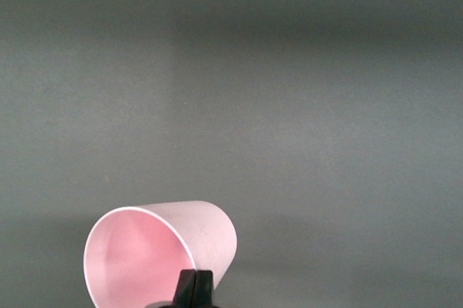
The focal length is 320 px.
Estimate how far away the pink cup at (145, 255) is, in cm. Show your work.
Real size: about 10.8 cm
Edge pixels: (86, 282), (230, 219)
Apparent size = sqrt((230 - 86)^2 + (282 - 219)^2) = 157 px
Depth = focal length * real size / apparent size = 320 * 10.8 / 157 = 22.0 cm
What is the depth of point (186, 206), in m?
0.22
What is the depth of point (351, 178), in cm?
33.5
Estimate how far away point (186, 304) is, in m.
0.13
